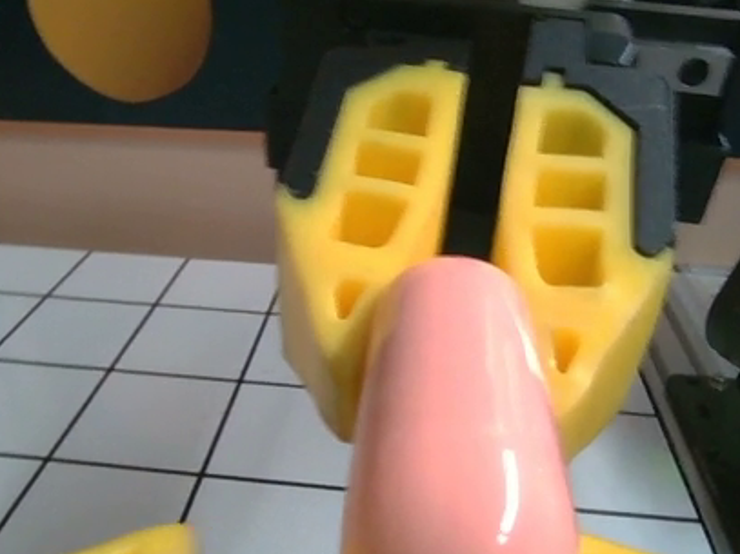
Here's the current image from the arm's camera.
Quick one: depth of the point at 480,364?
7.8 cm

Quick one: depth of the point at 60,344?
56.0 cm

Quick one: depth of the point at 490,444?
7.0 cm

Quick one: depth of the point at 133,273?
67.2 cm

